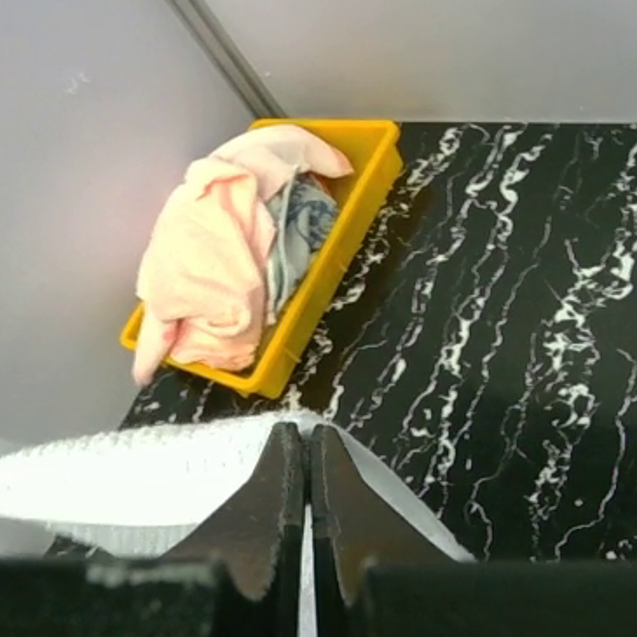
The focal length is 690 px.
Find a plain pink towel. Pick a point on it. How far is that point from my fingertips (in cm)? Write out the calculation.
Where the fingertips would meet: at (307, 440), depth: about 14.9 cm
Plain pink towel: at (201, 273), depth: about 74.3 cm
Forward = object depth - fingertip depth = 74.3 - 14.9 = 59.4 cm
Right of the fingertips: about -12.2 cm
Down from the fingertips: about -10.4 cm
Straight-line distance = sqrt(forward^2 + right^2 + down^2) = sqrt(59.4^2 + (-12.2)^2 + (-10.4)^2) = 61.5 cm
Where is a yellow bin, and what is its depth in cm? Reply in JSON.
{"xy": [369, 142], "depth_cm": 84.5}
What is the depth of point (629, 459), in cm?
56.2
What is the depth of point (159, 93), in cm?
87.5
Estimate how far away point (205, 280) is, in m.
0.74
